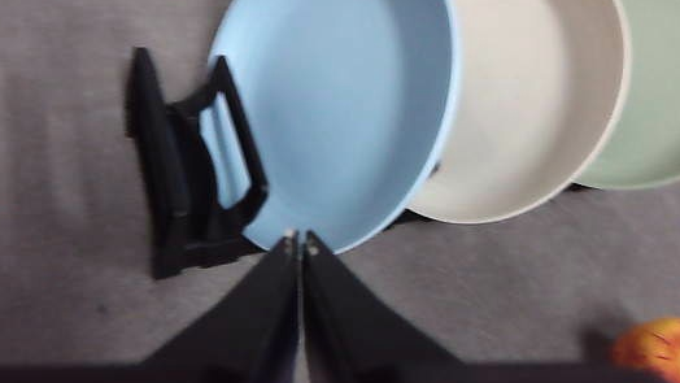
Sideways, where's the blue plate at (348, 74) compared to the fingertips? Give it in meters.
It comes to 0.030 meters right.

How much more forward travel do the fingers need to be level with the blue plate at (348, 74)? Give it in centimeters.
24.0 centimeters along the approach axis.

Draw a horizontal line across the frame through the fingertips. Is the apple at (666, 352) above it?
No.

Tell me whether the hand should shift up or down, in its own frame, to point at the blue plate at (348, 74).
You'd move down.

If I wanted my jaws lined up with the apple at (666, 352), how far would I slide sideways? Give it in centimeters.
My estimate is 23.1 centimeters right.

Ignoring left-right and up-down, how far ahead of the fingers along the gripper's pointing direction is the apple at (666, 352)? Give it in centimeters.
Around 18.7 centimeters to go.

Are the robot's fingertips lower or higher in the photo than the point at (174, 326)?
In the photo, the robot's fingertips appear higher than the point at (174, 326).

